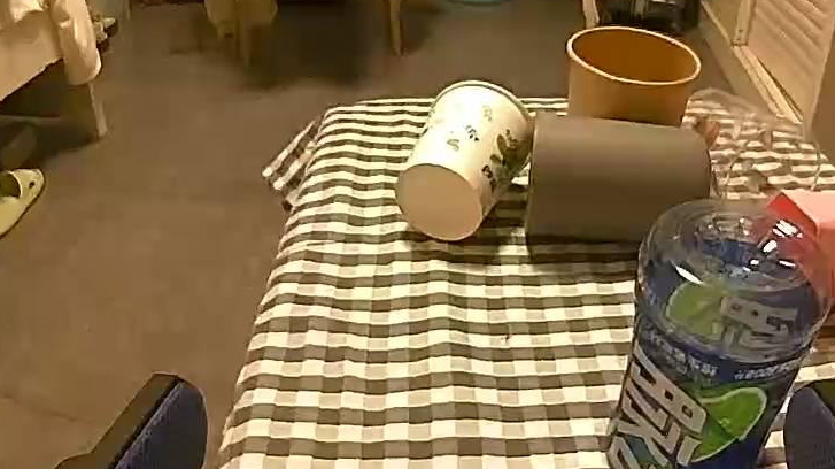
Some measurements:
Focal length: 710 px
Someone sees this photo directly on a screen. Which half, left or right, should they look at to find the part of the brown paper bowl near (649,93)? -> right
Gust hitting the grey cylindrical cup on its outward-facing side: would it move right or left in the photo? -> left
